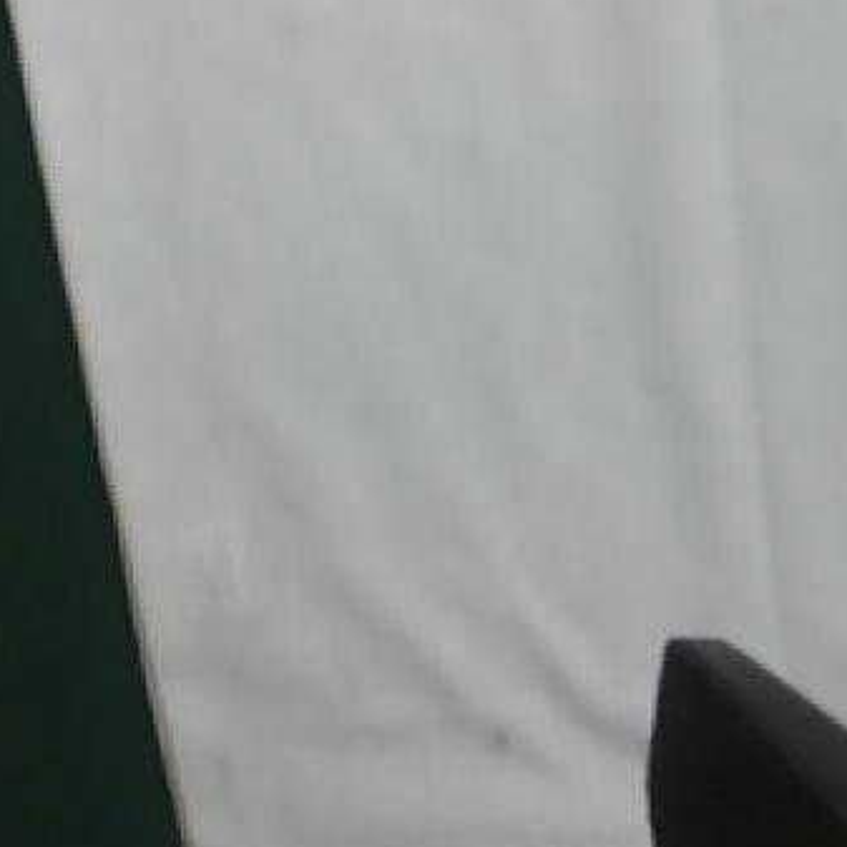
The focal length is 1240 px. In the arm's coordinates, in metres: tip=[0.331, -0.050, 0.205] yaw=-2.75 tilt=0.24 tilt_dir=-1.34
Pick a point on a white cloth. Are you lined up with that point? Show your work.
White cloth: at (586, 267)
Where the gripper would land: (275, 473)
Error right in the image ≈ 0.063 m
Error up in the image ≈ 0.039 m
Image right, in the arm's axes = (cos(yaw), sin(yaw)) = (cos(-2.75), sin(-2.75)) = (-0.924, -0.382)
Image up, in the arm's axes = (-sin(yaw), cos(yaw)) = (0.382, -0.924)
Move = error right × image right + error up × image up = 0.063 × (-0.924, -0.382) + 0.039 × (0.382, -0.924) = (-0.043, -0.060) m
Goal = tip + move = (0.331, -0.050) + (-0.043, -0.060) = (0.288, -0.110) m
Distance to move = √((-0.043)² + (-0.060)²) = 0.074 m
Lined up (within 0.02 m)? 0.074 ≥ 0.02, so no
